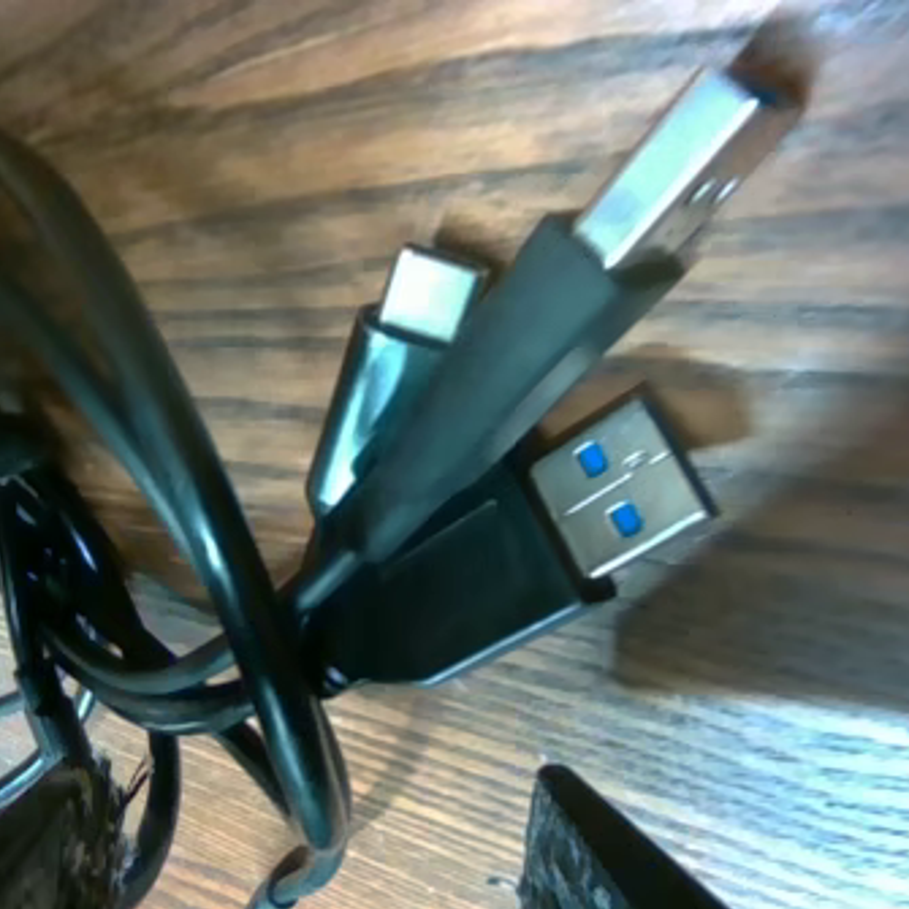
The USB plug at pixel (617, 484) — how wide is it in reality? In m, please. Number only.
0.013

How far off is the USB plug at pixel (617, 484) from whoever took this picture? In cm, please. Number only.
8.2

